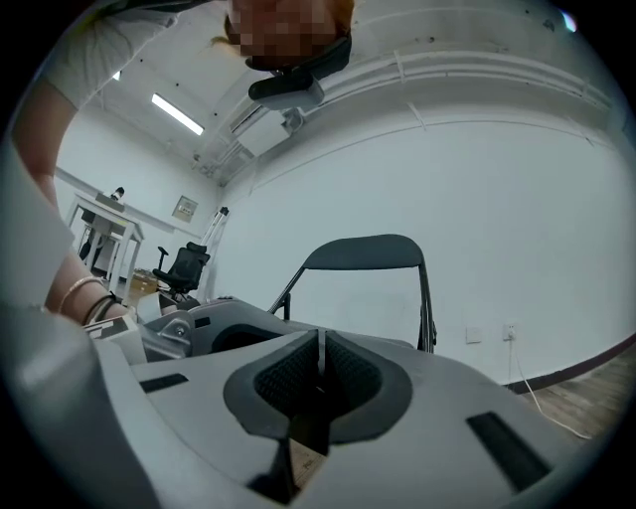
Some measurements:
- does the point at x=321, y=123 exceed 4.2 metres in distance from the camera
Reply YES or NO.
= NO.
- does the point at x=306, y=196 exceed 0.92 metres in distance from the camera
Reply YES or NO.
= YES.
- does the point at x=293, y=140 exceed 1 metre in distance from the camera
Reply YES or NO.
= YES.
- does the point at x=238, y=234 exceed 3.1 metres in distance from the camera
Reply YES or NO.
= NO.
